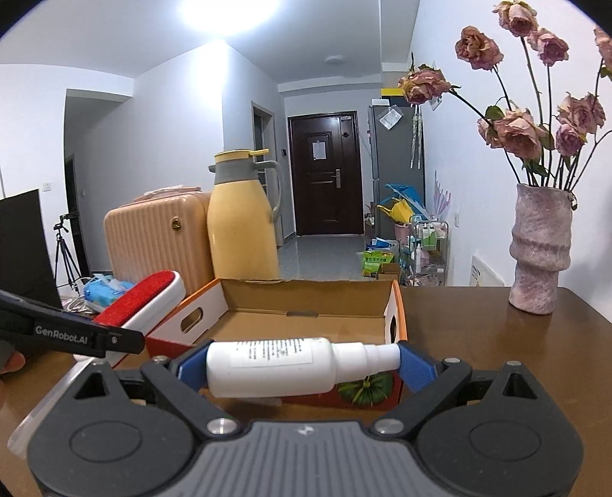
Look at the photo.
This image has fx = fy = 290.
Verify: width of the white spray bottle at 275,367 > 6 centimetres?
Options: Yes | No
No
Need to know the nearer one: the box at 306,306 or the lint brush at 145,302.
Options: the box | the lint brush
the lint brush
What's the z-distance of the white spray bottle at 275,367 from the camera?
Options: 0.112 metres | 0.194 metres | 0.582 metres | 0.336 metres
0.112 metres
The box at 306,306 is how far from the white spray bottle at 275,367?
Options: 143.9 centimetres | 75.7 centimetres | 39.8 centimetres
39.8 centimetres
